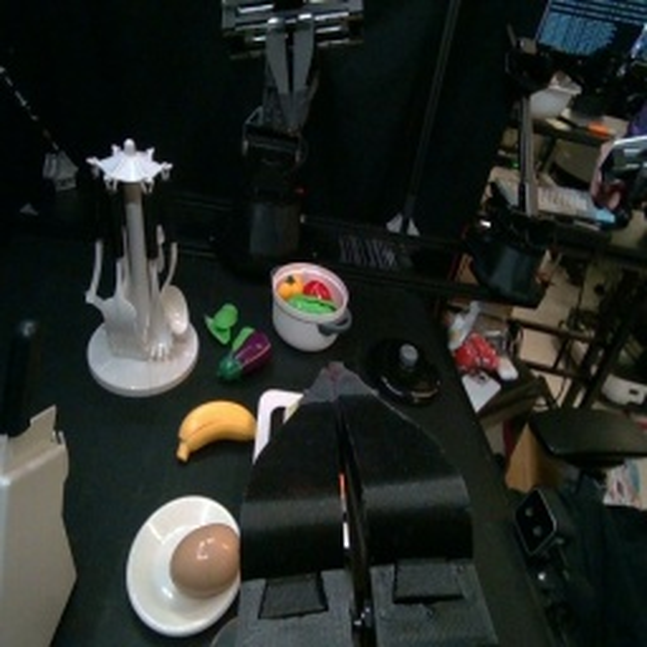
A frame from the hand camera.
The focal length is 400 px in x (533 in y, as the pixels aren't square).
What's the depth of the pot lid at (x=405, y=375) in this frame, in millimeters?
It's 566 mm away.
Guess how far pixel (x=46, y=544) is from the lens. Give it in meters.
The depth is 0.272 m.
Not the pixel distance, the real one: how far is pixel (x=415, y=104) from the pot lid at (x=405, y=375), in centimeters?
It's about 47.0 cm.
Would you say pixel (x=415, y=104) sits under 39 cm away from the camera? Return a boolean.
false
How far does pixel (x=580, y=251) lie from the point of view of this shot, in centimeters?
I'd say 97.7 cm.
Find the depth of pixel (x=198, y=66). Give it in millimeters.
757 mm.
